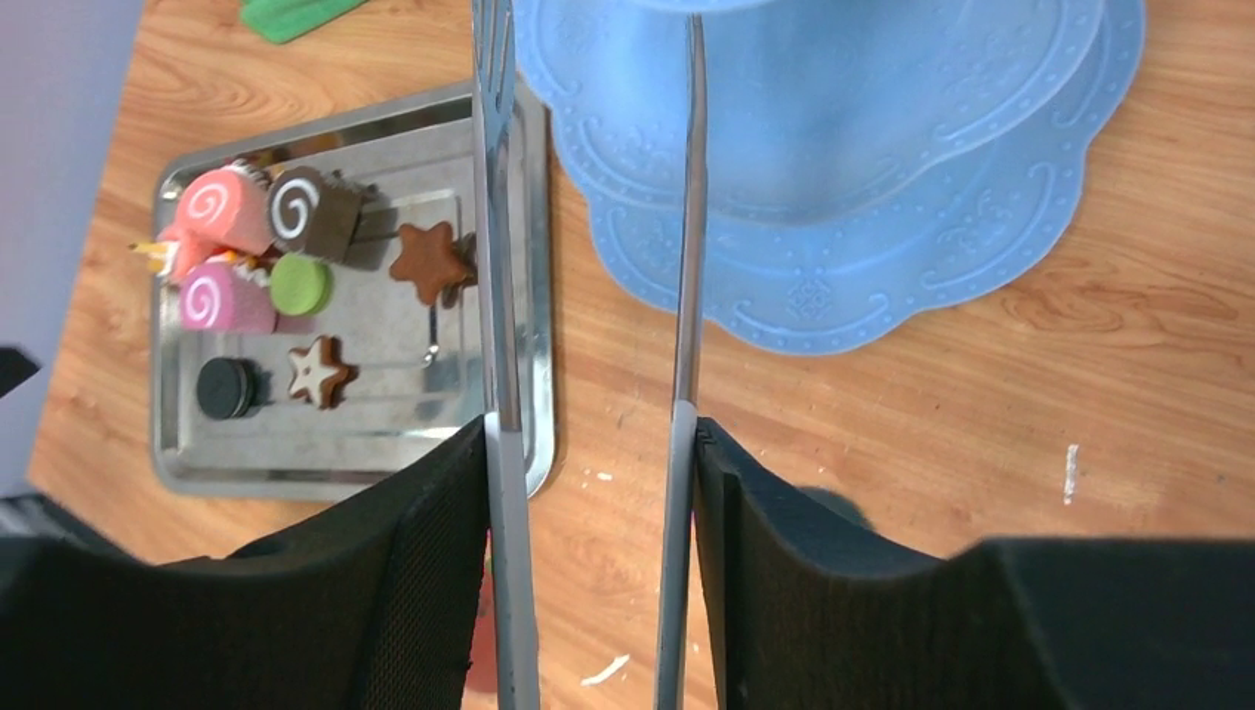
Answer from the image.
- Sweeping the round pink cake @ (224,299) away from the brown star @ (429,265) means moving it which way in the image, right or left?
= left
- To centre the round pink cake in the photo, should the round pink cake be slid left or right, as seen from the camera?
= right
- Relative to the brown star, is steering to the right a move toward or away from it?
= away from
